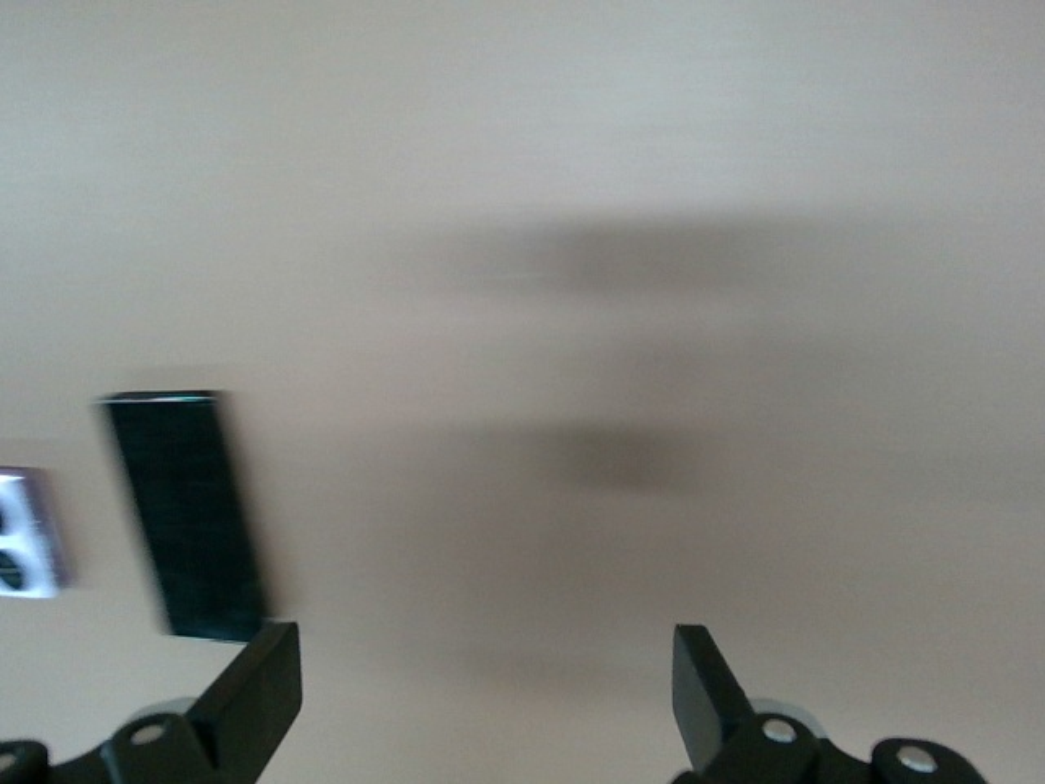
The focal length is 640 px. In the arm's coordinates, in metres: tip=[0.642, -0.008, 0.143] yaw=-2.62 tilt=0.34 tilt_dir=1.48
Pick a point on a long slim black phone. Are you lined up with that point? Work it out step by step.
Long slim black phone: pixel (185, 515)
Where the gripper would land: (568, 415)
Offset right in the image ≈ -0.219 m
Offset up in the image ≈ -0.069 m
Image right, in the arm's axes = (cos(yaw), sin(yaw)) = (cos(-2.62), sin(-2.62)) = (-0.867, -0.498)
Image up, in the arm's axes = (-sin(yaw), cos(yaw)) = (0.498, -0.867)
Move = offset right × image right + offset up × image up = -0.219 × (-0.867, -0.498) + (-0.069) × (0.498, -0.867) = (0.156, 0.169) m
Goal = tip + move = (0.642, -0.008) + (0.156, 0.169) = (0.798, 0.161) m
Distance to move = √(0.156² + 0.169²) = 0.230 m
Lined up (within 0.02 m)? 0.230 ≥ 0.02, so no
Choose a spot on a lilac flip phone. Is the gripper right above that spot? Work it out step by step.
Lilac flip phone: pixel (28, 533)
Where the gripper would land: (568, 415)
Offset right in the image ≈ -0.335 m
Offset up in the image ≈ -0.093 m
Image right, in the arm's axes = (cos(yaw), sin(yaw)) = (cos(-2.62), sin(-2.62)) = (-0.867, -0.498)
Image up, in the arm's axes = (-sin(yaw), cos(yaw)) = (0.498, -0.867)
Move = offset right × image right + offset up × image up = -0.335 × (-0.867, -0.498) + (-0.093) × (0.498, -0.867) = (0.244, 0.247) m
Goal = tip + move = (0.642, -0.008) + (0.244, 0.247) = (0.886, 0.239) m
Distance to move = √(0.244² + 0.247²) = 0.347 m
Lined up (within 0.02 m)? 0.347 ≥ 0.02, so no
